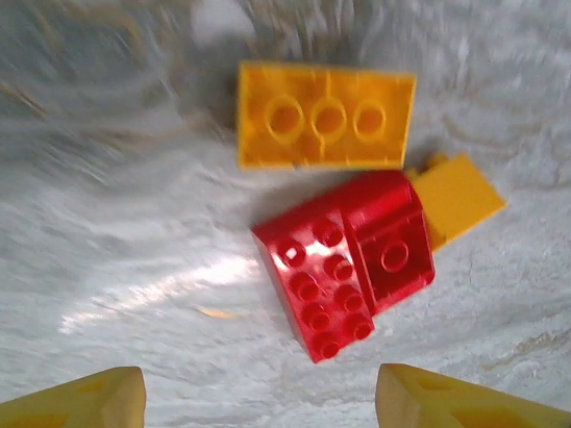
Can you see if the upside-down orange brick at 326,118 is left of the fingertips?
No.
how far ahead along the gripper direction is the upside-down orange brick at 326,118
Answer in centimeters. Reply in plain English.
Moving straight along its axis, the tool tip reaches the level of the upside-down orange brick at 326,118 after 7.4 centimeters.
